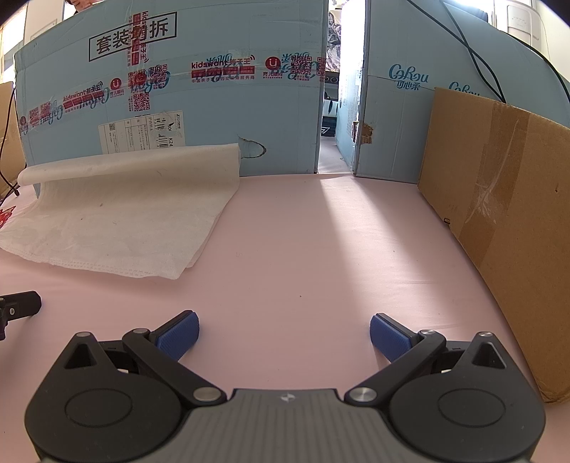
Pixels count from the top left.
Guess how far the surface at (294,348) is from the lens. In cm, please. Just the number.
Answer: 13.9
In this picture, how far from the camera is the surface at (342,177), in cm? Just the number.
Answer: 33.7
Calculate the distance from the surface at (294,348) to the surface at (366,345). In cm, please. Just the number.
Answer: 4.1
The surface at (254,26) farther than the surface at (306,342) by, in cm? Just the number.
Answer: 7.4
